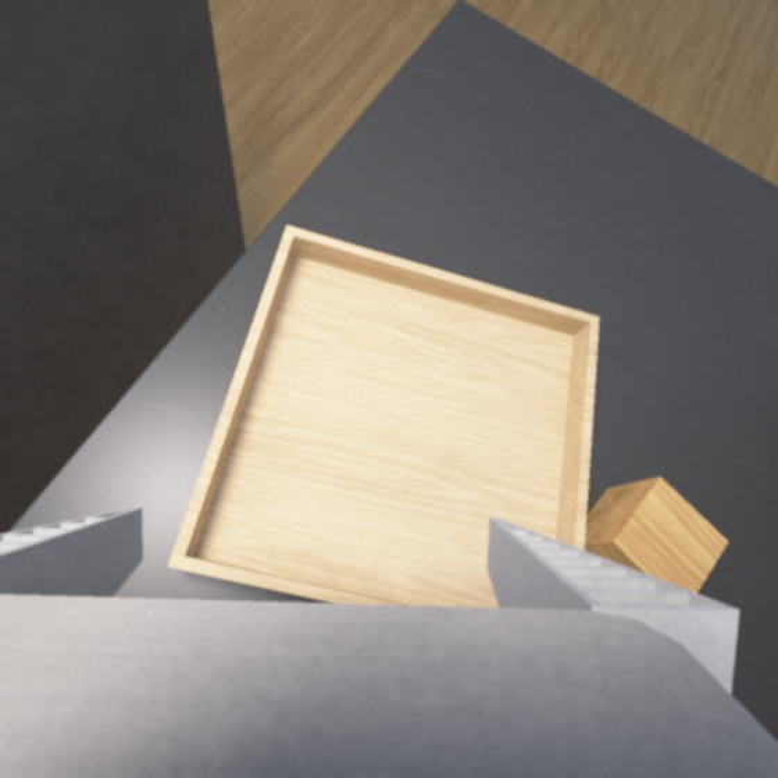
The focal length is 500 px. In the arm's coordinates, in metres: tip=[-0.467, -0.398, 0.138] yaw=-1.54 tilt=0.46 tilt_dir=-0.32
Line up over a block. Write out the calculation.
Block: at (653, 534)
Spot straight below the gripper: (303, 549)
Gap right in the picture ≈ 0.204 m
Gap up in the picture ≈ 0.013 m
Picture right, in the arm's axes = (cos(yaw), sin(yaw)) = (cos(-1.54), sin(-1.54)) = (0.031, -1.000)
Picture up, in the arm's axes = (-sin(yaw), cos(yaw)) = (1.000, 0.031)
Move = gap right × picture right + gap up × picture up = 0.204 × (0.031, -1.000) + 0.013 × (1.000, 0.031) = (0.019, -0.204) m
Target = tip + move = (-0.467, -0.398) + (0.019, -0.204) = (-0.448, -0.602) m
Distance to move = √(0.019² + (-0.204)²) = 0.205 m
Lined up to begin with (within 0.02 m)? 0.205 ≥ 0.02, so no
